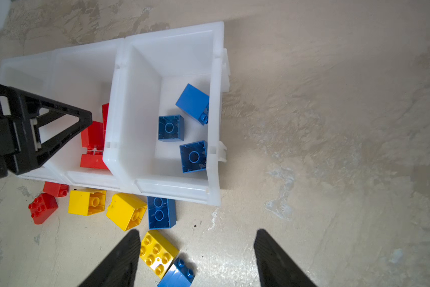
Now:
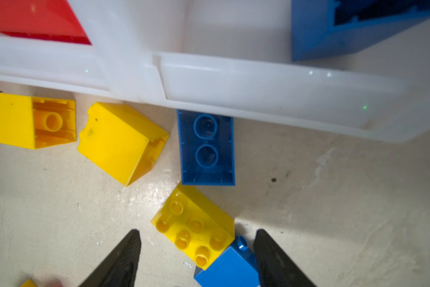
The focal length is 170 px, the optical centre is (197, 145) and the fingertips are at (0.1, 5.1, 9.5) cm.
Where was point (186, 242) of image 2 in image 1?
[151, 262]
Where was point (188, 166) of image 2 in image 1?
[151, 220]
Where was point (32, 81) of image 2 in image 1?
[92, 186]
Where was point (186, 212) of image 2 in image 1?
[151, 244]
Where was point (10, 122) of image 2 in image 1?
[78, 203]
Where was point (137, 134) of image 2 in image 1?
[130, 206]
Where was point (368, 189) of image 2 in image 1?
[236, 228]
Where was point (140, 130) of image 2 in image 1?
[131, 204]
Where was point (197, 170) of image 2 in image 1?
[155, 222]
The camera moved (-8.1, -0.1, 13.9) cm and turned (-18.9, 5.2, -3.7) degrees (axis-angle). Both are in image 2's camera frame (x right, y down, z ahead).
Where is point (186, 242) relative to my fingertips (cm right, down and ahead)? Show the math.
Match in image 1: (151, 262)
Lens distortion: small, but non-square pixels can throw off triangulation
Depth ≈ 11.1 cm
Right of the camera ≈ -0.7 cm
Down from the camera ≈ 5.9 cm
From the fingertips = (right, down, depth) − fingertips = (-0.7, 5.9, 11.1) − (0.1, 5.1, 9.5) = (-0.8, 0.8, 1.6) cm
Between the fingers? maybe
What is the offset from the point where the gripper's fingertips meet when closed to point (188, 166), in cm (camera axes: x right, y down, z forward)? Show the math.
Match in image 1: (151, 220)
Lens distortion: small
Corrected for the turn = (151, 220) rotated by (18.9, -5.2, 3.7) degrees = (136, 157)
Shift in x = 136 − 188 = -52 px
Pixels from centre = 136 − 197 = -61 px
Depth = (focal length × move right − pixels from centre × move ahead) / shift = (170 × (-8.1) − (-61) × 13.9) / (-52) = (-1377 − (-847.9)) / (-52) = -529.1 / (-52) = 10.2 cm
Right of the camera = (x − centre x) × depth / focal length = (188 − 197) × 10.2 / 170 = -0.5 cm
Down from the camera = (y − centre y) × depth / focal length = (166 − 145) × 10.2 / 170 = 1.3 cm
From the fingertips = (right, down, depth) − fingertips = (-0.5, 1.3, 10.2) − (0.1, 5.1, 9.5) = (-0.6, -3.8, 0.7) cm
Between the fingers? no
